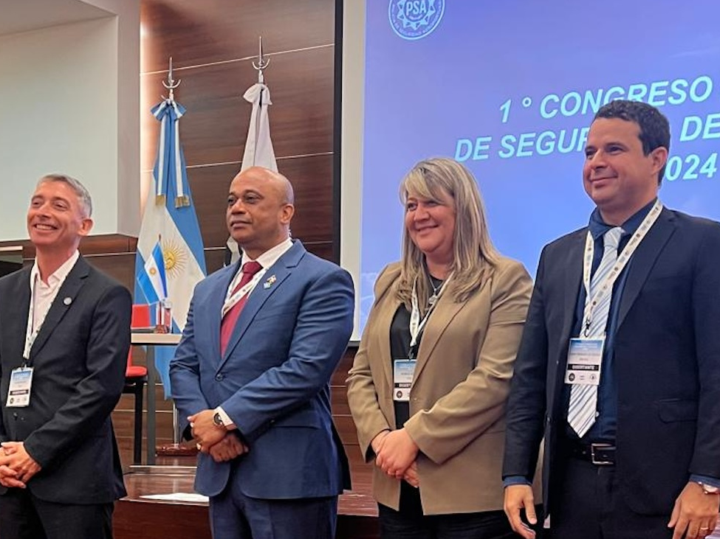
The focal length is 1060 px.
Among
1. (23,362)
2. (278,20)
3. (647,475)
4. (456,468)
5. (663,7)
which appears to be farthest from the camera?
(278,20)

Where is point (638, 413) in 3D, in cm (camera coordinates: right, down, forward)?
(51, 26, 193)

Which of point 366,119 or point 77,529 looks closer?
point 77,529

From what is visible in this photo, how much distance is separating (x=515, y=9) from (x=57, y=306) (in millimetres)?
3750

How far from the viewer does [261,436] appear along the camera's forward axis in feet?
8.40

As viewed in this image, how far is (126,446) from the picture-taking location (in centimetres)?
697

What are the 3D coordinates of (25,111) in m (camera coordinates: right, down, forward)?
(-2.28, -1.08, 7.25)

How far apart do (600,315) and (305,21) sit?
5038mm

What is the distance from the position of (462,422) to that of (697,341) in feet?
1.90

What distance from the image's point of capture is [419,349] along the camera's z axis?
2.42 metres

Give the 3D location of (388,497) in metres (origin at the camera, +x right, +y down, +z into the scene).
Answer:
(0.06, 0.52, 2.40)

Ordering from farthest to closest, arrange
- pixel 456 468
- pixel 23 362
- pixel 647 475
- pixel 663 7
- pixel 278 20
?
pixel 278 20 → pixel 663 7 → pixel 23 362 → pixel 456 468 → pixel 647 475

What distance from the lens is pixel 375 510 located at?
3351 mm

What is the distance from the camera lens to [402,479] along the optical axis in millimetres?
2366

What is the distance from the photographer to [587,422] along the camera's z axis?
200 cm

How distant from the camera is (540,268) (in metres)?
2.27

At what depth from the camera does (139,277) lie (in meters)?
6.74

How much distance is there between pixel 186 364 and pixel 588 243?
1.14 metres

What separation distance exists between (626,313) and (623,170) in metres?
0.28

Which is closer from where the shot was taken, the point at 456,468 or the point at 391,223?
the point at 456,468

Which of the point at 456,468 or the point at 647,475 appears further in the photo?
the point at 456,468

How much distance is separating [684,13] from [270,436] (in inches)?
145

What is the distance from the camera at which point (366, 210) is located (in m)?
6.16
